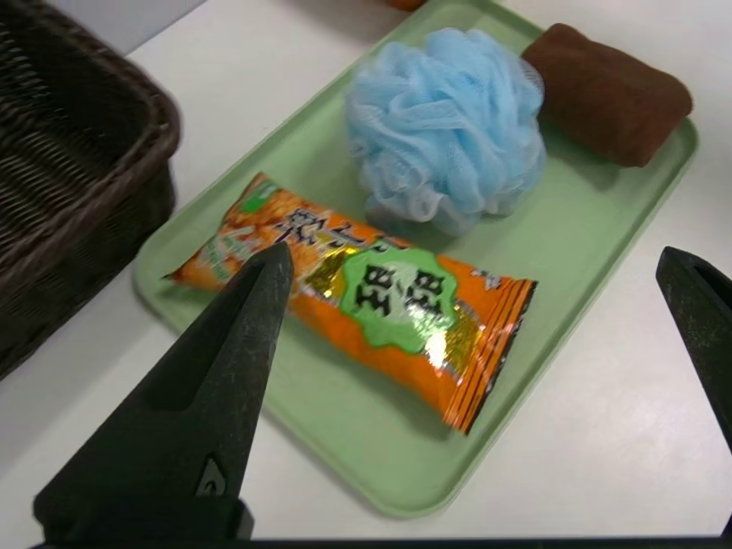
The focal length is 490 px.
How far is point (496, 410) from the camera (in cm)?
31.7
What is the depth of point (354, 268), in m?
0.296
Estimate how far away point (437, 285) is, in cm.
30.2
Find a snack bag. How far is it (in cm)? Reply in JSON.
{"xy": [418, 313], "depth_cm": 29.0}
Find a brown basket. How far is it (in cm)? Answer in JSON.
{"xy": [62, 119], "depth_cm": 37.3}
